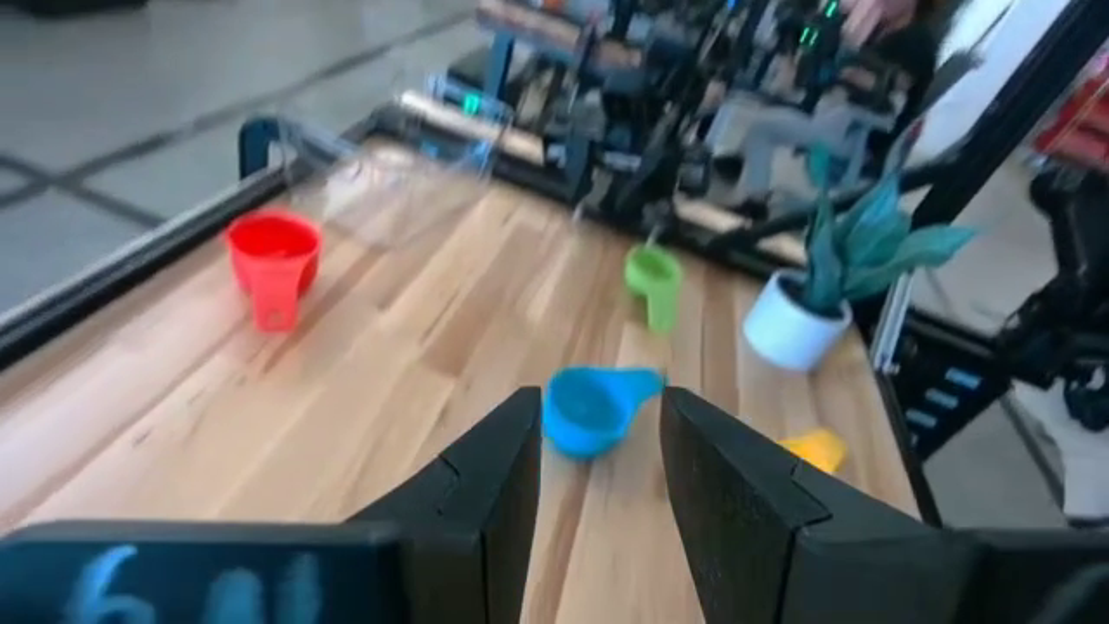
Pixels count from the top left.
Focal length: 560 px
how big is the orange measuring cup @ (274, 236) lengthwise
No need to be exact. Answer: 0.11 metres.
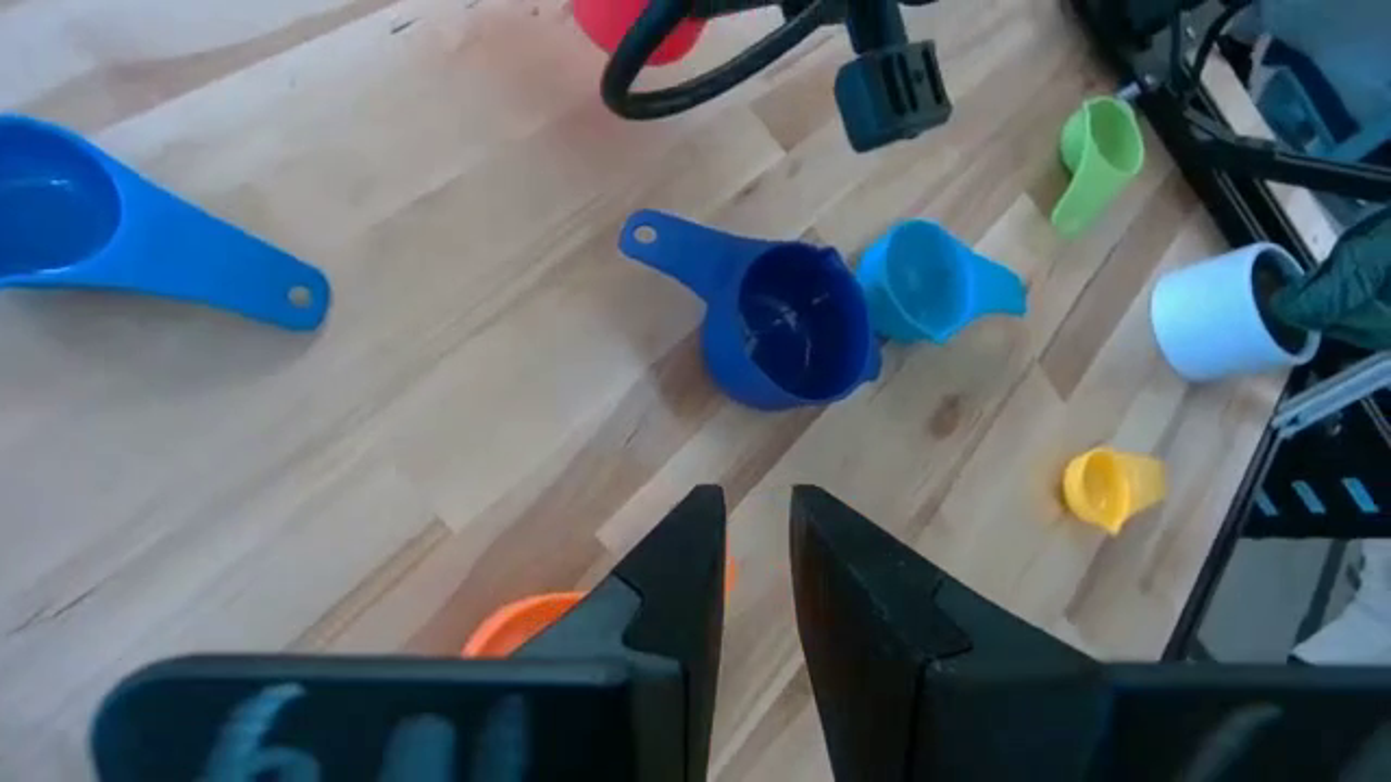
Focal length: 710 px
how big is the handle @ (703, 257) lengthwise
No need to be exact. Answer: 0.06 metres.
